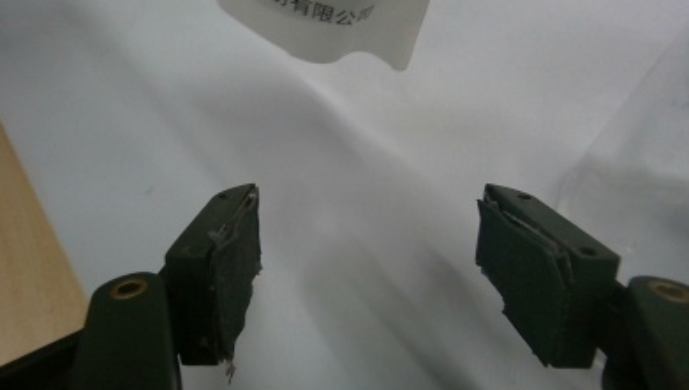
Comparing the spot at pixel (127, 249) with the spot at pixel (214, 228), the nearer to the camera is the spot at pixel (214, 228).
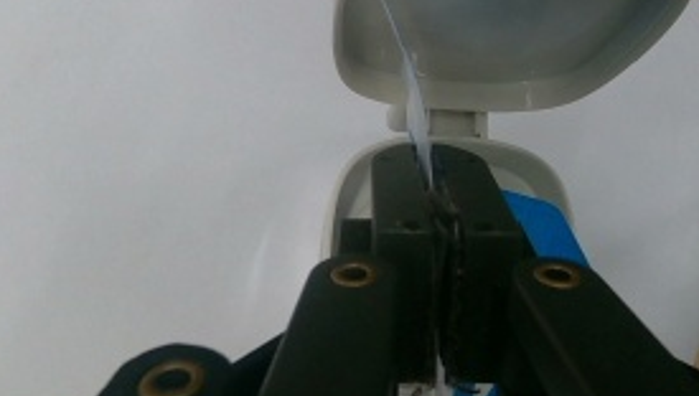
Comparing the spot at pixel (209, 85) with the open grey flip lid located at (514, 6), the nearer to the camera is the open grey flip lid located at (514, 6).
